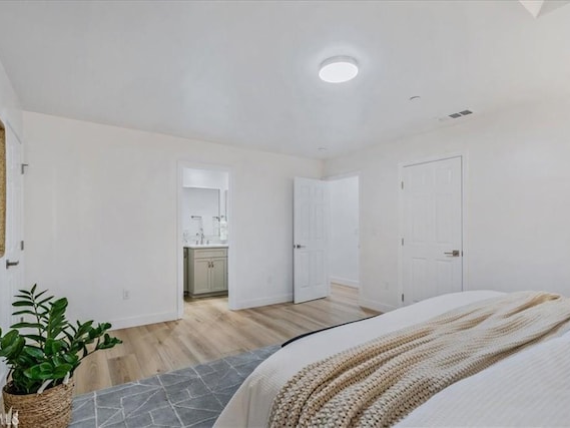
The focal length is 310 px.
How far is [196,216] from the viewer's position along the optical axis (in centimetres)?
600

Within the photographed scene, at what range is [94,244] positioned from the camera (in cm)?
354

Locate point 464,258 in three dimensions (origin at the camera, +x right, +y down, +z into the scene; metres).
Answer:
(1.99, 0.49, 3.47)

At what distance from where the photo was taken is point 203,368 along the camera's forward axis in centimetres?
261

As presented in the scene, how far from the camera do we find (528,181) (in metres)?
3.01

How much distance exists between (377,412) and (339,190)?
19.6 ft

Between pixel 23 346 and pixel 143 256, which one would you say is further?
pixel 143 256

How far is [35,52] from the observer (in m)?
2.13

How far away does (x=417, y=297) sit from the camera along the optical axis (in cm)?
392

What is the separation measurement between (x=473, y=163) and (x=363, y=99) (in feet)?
4.97

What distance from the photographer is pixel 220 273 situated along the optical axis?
17.6 ft

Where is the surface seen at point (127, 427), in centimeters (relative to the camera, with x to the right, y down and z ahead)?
(-94, 127, 186)

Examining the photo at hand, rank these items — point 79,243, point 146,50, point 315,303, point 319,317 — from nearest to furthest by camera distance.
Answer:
point 146,50 < point 79,243 < point 319,317 < point 315,303

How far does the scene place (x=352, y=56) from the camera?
7.10 ft

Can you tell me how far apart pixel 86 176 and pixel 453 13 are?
3.69 metres

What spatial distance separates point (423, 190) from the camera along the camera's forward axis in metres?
3.91

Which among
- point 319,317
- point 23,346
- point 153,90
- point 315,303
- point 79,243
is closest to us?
point 23,346

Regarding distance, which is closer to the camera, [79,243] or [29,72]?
[29,72]

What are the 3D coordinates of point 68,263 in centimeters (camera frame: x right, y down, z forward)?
(-234, 53, 339)

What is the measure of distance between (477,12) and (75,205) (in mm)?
3921

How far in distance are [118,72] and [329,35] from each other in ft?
5.30

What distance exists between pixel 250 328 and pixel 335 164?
295cm
